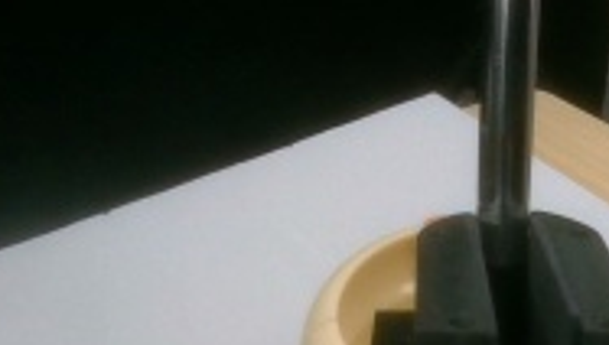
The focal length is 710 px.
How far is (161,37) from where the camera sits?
0.79 metres

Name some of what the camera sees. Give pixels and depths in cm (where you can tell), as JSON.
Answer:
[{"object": "brush", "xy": [506, 43], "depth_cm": 8.1}, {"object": "cup", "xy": [376, 307]}]

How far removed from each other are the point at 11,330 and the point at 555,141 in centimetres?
36.2

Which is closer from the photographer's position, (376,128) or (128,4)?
(376,128)

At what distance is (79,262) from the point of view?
0.42 metres

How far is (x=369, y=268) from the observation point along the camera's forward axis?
0.777 ft

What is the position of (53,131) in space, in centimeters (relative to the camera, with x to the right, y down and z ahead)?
(-23.7, -3.7, 74.3)

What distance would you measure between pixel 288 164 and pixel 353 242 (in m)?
0.10

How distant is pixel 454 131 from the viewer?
0.49 m

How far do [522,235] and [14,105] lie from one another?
69.5 cm

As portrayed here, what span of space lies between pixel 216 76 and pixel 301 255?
1.570ft

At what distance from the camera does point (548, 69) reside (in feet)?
4.69

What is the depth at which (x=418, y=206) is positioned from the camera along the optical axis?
0.42 metres

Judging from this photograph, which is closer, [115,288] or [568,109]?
[115,288]

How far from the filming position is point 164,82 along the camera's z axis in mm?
801

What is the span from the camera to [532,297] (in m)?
0.08

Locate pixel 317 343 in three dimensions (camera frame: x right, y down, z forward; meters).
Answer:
(0.004, 0.051, 0.210)

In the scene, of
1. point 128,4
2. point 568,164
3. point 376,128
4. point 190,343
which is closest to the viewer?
point 190,343
